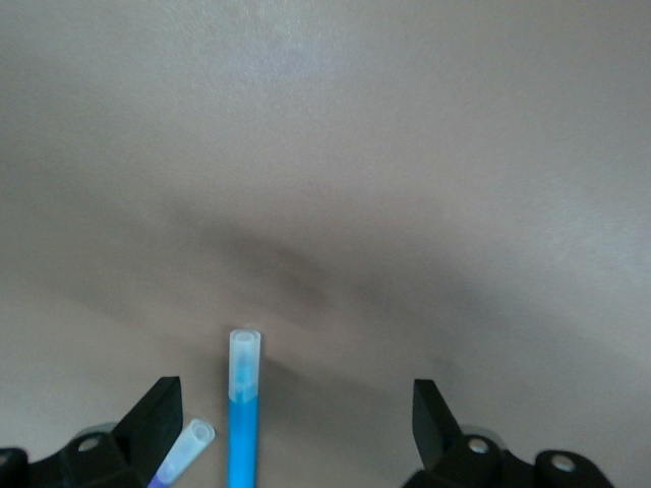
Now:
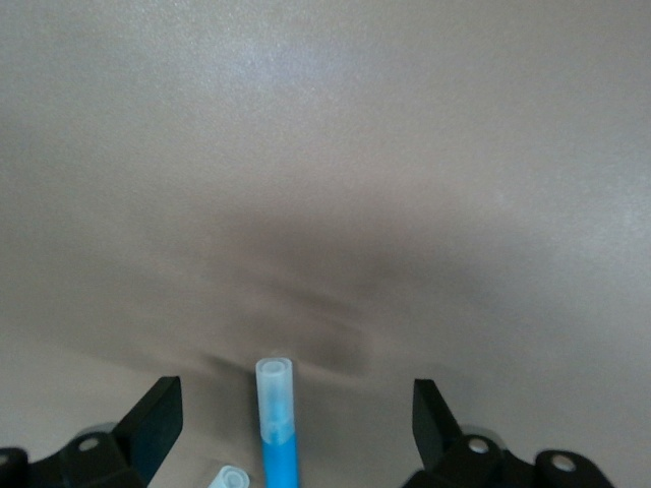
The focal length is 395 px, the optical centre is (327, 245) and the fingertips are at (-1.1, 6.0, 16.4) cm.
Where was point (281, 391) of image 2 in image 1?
[249, 358]
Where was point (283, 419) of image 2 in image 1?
[248, 381]
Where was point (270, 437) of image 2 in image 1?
[235, 396]
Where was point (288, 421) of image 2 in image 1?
[253, 384]
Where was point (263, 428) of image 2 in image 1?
[231, 387]
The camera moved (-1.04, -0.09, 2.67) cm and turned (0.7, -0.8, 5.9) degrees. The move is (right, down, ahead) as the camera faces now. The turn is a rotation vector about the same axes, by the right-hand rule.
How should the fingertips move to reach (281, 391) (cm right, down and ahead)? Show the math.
Same point in image 1: (249, 358)
Lens distortion: small
With the camera's turn undone = (249, 358) rotated by (-0.7, 0.8, -5.9) degrees = (267, 370)
Disparity in y = 370 - 391 = -21 px
Pixels from centre = 370 - 245 = 125 px
Depth = (focal length * move down - pixels from centre * move ahead) / disparity = (395 * (-0.09) - 125 * 2.67) / (-21) = (-35.55 - 333.75) / (-21) = -369.3 / (-21) = 17.6 cm
Right of the camera = (x - centre x) * depth / focal length = (281 - 327) * 17.6 / 395 = -2.0 cm
Down from the camera = (y - centre y) * depth / focal length = (391 - 245) * 17.6 / 395 = 6.5 cm
From the fingertips = (right, down, depth) - fingertips = (-2.0, 6.5, 17.6) - (-1.1, 6.0, 16.4) = (-0.9, 0.5, 1.2) cm
Would the fingertips close on that exact spot? maybe
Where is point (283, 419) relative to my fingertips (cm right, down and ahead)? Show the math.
Same point in image 1: (248, 381)
Lens distortion: small
With the camera's turn undone = (248, 381) rotated by (-0.7, 0.8, -5.9) degrees = (268, 393)
Disparity in y = 393 - 419 = -26 px
Pixels from centre = 393 - 245 = 148 px
Depth = (focal length * move down - pixels from centre * move ahead) / disparity = (395 * (-0.09) - 148 * 2.67) / (-26) = (-35.55 - 395.16) / (-26) = -430.71 / (-26) = 16.6 cm
Right of the camera = (x - centre x) * depth / focal length = (283 - 327) * 16.6 / 395 = -1.8 cm
Down from the camera = (y - centre y) * depth / focal length = (419 - 245) * 16.6 / 395 = 7.3 cm
From the fingertips = (right, down, depth) - fingertips = (-1.8, 7.3, 16.6) - (-1.1, 6.0, 16.4) = (-0.7, 1.3, 0.2) cm
Would the fingertips close on that exact spot? maybe
